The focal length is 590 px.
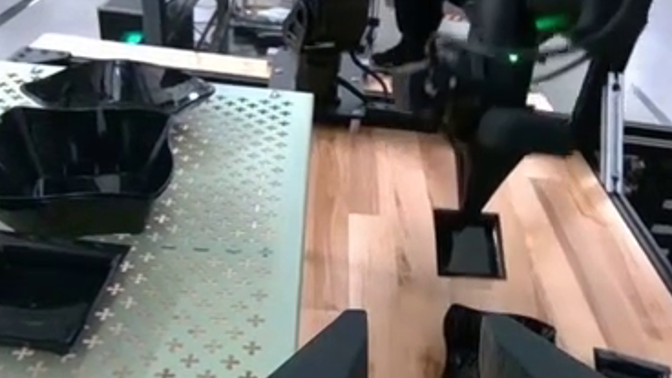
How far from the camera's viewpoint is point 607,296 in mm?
531

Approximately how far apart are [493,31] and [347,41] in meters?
0.324

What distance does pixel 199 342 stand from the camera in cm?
24.9

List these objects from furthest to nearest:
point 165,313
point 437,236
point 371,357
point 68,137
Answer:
point 437,236 → point 371,357 → point 68,137 → point 165,313

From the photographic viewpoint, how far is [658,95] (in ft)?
9.618

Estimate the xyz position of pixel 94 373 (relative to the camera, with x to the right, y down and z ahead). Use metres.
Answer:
(-0.093, 0.072, 0.231)

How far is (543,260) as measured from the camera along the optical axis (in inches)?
22.43

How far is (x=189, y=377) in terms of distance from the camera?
0.233 metres

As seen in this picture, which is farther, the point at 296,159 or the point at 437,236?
the point at 437,236

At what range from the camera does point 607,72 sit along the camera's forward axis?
0.713 metres

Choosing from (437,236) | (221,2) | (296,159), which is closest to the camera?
(296,159)

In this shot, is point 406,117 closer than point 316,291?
No

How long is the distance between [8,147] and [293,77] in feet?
1.686

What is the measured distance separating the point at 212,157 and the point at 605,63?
1.771 ft

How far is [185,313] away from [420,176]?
45.9 centimetres

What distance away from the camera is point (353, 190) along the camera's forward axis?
646 mm

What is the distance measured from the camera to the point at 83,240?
0.969 ft

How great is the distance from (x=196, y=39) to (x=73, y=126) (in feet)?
7.410

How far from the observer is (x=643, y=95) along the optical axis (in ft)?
9.607

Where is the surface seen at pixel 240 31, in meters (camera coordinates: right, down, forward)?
(-0.427, -0.705, 2.790)

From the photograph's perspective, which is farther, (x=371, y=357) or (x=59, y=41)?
(x=59, y=41)

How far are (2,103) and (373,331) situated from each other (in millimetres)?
308

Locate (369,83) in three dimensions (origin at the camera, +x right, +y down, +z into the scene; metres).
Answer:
(0.050, -0.149, 0.856)
